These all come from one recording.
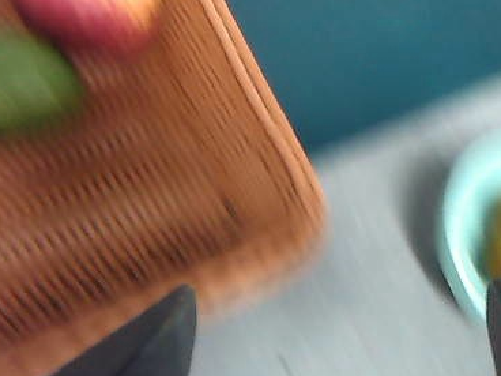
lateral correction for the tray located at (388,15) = right
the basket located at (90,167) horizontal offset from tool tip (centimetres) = 13.5 left
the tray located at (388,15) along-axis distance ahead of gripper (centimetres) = 32.5
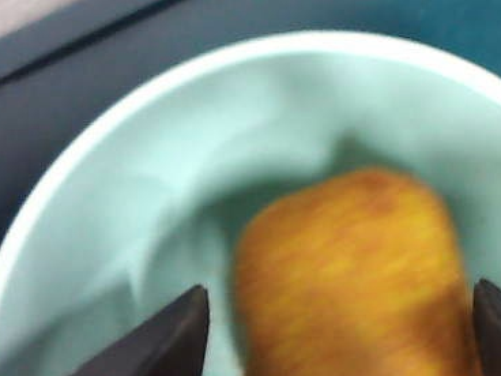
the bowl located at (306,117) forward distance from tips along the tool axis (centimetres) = 3.5
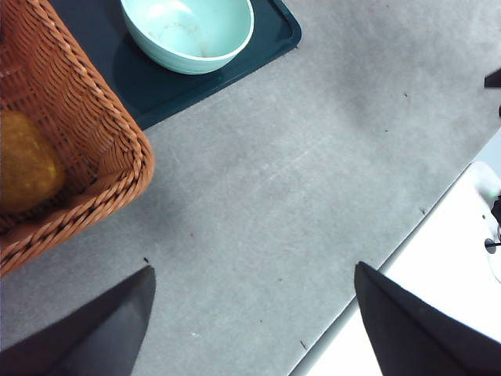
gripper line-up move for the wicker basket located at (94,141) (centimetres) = 12.6 left, 0.8 up
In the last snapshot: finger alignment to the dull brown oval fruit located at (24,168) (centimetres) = 15.1 left, 0.2 up
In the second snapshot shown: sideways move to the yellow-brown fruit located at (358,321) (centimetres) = 0.2 right
